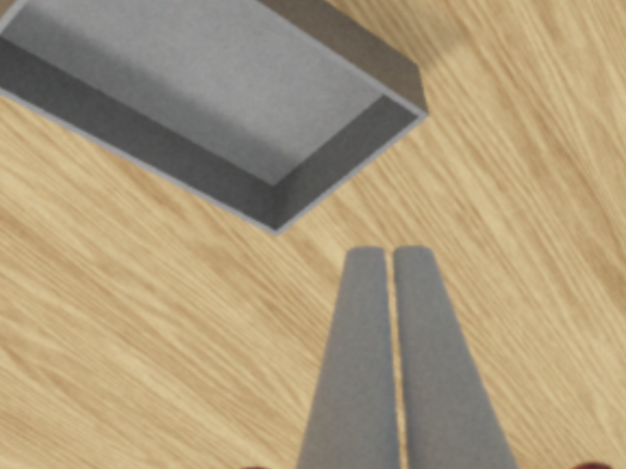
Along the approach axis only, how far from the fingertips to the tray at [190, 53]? About 12.7 centimetres.
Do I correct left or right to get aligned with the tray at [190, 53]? Left.
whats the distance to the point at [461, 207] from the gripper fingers About 19.9 centimetres.
